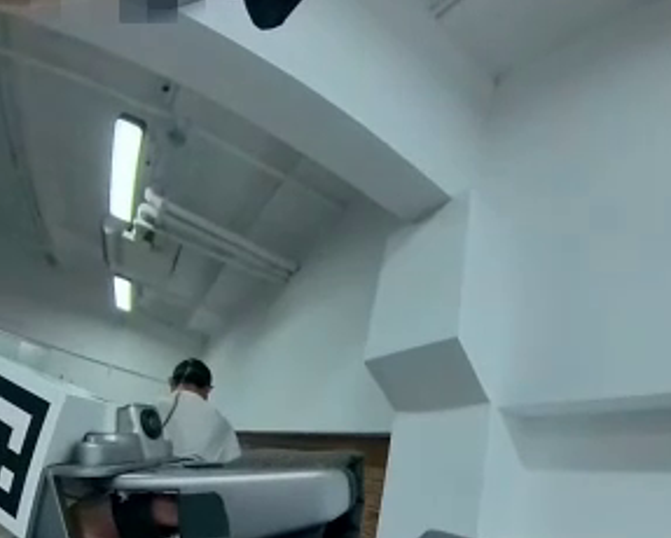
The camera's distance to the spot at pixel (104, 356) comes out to 17.5 ft.
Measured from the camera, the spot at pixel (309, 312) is 8.2 ft away.
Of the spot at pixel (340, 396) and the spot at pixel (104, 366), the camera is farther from the spot at pixel (104, 366).
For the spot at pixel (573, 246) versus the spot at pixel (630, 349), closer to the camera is the spot at pixel (630, 349).
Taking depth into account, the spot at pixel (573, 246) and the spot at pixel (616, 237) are 0.4 ft apart.
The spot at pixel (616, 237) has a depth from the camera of 2.6 ft.
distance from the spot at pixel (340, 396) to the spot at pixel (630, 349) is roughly 4.3 ft
